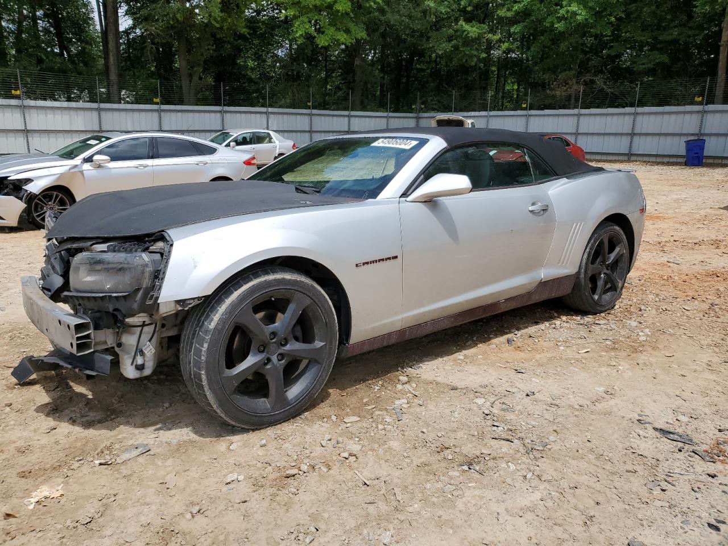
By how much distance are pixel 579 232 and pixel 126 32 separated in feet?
115

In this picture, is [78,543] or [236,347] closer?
[78,543]

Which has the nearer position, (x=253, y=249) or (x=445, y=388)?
(x=253, y=249)

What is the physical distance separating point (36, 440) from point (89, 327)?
754 millimetres

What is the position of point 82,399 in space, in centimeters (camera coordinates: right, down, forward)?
(-161, 73, 334)

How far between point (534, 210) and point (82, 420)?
3.14 m

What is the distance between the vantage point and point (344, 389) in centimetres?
356

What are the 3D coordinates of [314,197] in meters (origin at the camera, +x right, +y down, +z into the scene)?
(-0.29, -0.45, 3.46)

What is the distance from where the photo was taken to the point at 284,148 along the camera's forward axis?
16.3 metres

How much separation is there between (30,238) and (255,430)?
6.90 meters

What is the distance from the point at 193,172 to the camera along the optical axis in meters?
9.92

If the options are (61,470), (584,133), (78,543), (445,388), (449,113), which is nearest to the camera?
(78,543)

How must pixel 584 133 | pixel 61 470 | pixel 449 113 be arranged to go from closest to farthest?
pixel 61 470
pixel 584 133
pixel 449 113

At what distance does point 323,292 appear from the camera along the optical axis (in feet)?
10.1

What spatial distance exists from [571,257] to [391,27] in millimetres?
34495

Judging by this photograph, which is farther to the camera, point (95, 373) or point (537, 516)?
point (95, 373)

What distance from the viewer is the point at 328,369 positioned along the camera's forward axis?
3186mm

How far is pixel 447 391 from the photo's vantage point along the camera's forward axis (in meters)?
3.56

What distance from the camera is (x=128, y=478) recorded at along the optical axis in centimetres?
262

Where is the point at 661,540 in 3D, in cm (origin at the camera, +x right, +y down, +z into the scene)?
(115, 103, 225)

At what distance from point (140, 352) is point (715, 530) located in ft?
8.52

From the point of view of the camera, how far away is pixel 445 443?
9.68 feet

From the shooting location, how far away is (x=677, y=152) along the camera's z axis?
24.6m
